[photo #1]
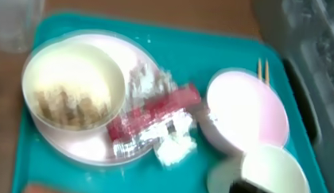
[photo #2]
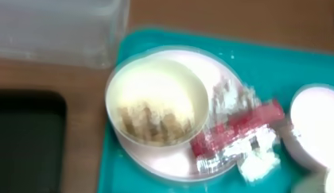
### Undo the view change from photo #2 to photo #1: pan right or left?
left

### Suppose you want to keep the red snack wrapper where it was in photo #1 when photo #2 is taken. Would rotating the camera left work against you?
yes

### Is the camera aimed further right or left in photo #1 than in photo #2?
right

